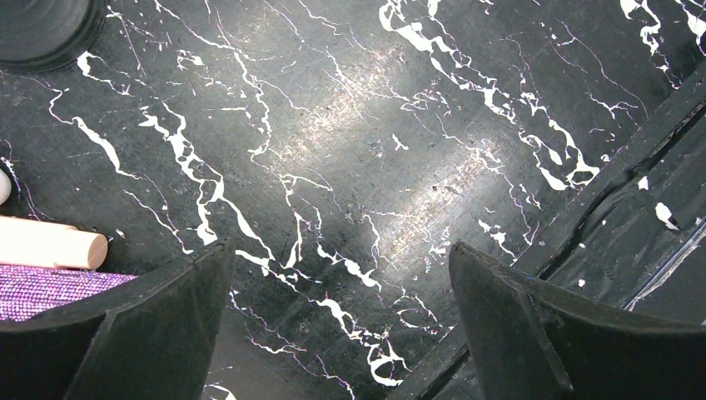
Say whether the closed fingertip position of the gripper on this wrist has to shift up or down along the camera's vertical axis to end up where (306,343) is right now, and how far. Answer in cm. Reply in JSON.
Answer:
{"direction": "down", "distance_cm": 8.9}

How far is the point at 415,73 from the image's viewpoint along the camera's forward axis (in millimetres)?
279

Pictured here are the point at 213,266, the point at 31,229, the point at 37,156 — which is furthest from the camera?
the point at 37,156

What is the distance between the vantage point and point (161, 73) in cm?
26.5

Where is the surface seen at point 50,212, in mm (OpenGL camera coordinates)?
(-217, -7, -260)

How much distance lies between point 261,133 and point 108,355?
21.7cm

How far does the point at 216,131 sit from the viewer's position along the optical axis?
0.880 ft

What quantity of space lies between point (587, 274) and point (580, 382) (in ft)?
0.89

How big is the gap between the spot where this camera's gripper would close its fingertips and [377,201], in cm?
13.2

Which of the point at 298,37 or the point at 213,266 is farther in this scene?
the point at 298,37

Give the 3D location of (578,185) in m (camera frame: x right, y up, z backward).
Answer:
(0.188, 0.015, -0.288)

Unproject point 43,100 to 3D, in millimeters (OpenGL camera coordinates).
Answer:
(-221, 75, -259)

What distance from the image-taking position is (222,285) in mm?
136

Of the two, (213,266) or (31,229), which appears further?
(31,229)

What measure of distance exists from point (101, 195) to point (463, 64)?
29.2 centimetres

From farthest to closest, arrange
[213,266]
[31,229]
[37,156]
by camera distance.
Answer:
[37,156]
[31,229]
[213,266]

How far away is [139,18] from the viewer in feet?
0.87

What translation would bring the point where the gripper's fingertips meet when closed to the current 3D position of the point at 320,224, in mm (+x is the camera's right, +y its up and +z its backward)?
(-18, 2, -125)

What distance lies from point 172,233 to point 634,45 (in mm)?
397

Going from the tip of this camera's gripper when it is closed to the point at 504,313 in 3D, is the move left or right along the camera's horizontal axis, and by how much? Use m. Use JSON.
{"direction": "right", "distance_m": 0.046}

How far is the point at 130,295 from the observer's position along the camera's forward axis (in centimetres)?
8.6

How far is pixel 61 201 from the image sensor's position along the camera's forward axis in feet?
0.85

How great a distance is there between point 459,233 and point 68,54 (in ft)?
1.05

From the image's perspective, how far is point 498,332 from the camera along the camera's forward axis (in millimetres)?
103

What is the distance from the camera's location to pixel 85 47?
26.0 centimetres

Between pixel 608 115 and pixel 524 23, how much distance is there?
101 mm
